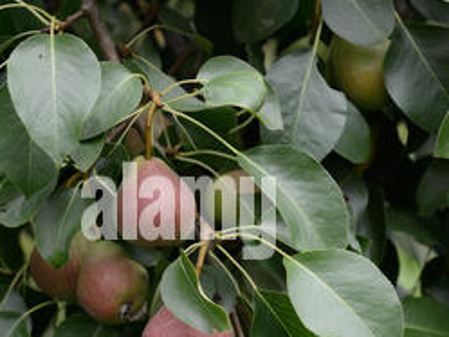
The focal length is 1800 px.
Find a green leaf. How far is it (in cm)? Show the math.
Location: (53, 91)
Edge pixels: (49, 36), (58, 161)
Span in the image = √((58 - 49)² + (161 - 36)²) = 125 px
Real span ≈ 7.8 cm
Distance = focal length · real span / span in the image = 1800 · 7.8 / 125 = 112.3 cm
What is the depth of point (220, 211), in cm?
127.7
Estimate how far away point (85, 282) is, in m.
1.246
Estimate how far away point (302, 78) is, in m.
1.310
